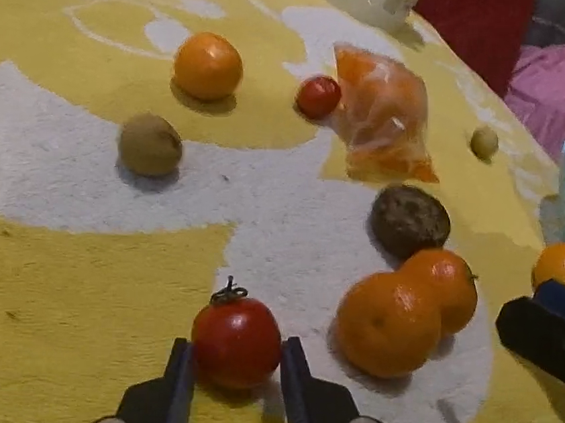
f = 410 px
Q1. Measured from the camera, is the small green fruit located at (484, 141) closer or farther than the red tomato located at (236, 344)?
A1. farther

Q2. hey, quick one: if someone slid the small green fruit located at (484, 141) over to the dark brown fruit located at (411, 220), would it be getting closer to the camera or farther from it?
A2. closer

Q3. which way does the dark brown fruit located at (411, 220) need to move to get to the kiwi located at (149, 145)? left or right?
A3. left

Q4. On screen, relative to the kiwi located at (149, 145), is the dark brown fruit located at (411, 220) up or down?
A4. down

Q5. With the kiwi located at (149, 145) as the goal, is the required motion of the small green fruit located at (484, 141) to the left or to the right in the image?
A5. left

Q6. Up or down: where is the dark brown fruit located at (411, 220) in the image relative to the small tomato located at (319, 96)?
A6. down

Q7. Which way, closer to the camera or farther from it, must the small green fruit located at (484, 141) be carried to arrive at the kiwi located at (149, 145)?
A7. closer

